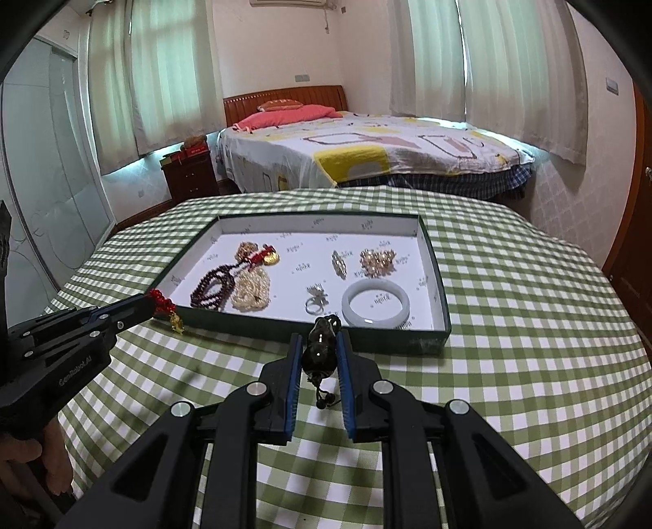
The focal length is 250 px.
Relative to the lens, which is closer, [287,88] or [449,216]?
[449,216]

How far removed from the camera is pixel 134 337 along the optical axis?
0.242 meters

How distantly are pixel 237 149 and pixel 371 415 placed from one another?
1588 mm

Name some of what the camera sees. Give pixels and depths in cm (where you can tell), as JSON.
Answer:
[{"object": "dark stone pendant", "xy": [322, 348], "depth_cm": 11.1}, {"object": "black cord", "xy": [326, 401]}, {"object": "tray", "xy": [442, 301], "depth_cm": 20.4}]

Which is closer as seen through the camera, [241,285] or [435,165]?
[241,285]

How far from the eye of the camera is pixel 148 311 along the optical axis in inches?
6.03

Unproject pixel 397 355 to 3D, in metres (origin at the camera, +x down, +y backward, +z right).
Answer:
(0.066, -0.203, 0.070)

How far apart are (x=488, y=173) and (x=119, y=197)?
297.7cm

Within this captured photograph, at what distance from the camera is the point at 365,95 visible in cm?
204.2

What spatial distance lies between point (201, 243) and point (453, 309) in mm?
358

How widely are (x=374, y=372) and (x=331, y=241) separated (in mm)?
280

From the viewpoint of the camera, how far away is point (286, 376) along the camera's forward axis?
0.085m

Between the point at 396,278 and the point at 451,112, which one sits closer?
the point at 396,278

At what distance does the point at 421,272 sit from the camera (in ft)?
0.921

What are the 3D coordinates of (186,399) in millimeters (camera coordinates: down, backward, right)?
(107, -183, -117)

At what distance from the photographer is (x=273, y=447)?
0.151m

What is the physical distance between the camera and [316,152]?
0.570 metres

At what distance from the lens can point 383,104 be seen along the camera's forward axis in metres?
1.905
